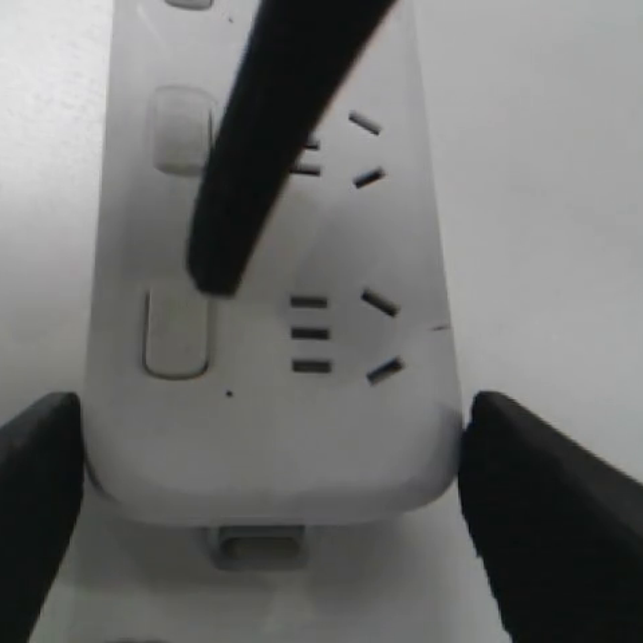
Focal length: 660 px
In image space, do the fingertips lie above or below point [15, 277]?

The fingertips appear below point [15, 277] in the frame.

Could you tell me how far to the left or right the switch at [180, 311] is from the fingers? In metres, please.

0.018 metres to the left, more or less.

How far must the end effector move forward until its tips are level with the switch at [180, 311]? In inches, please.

0.2 inches ahead.

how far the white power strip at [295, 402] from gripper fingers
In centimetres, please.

The fingertips are 1.5 centimetres from the white power strip at [295, 402].

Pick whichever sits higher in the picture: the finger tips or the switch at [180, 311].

The switch at [180, 311] is higher in the picture.

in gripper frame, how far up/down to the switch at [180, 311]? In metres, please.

For the arm to point straight at the switch at [180, 311], its up/down shift in the gripper frame is 0.028 metres up.

